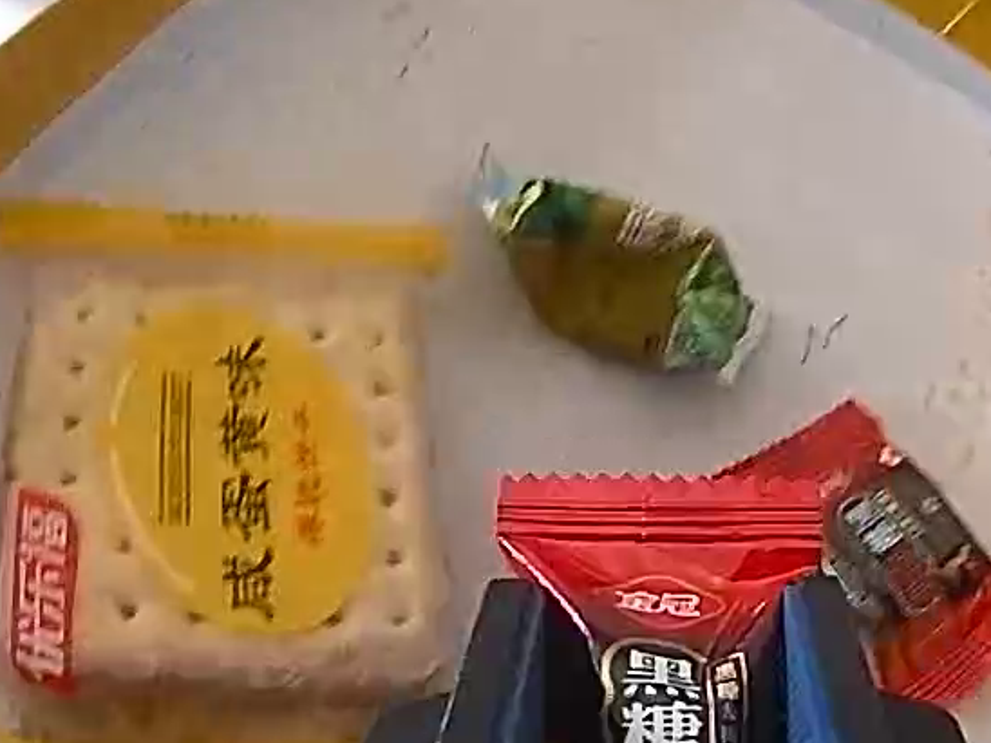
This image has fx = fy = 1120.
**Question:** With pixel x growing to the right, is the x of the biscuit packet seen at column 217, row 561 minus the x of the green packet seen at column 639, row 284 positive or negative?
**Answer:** Negative.

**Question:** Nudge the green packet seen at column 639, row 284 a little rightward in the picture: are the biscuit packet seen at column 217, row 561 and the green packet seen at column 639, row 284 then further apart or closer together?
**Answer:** Further apart.

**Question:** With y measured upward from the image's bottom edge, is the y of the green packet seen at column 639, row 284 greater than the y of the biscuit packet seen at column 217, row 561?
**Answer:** Yes.

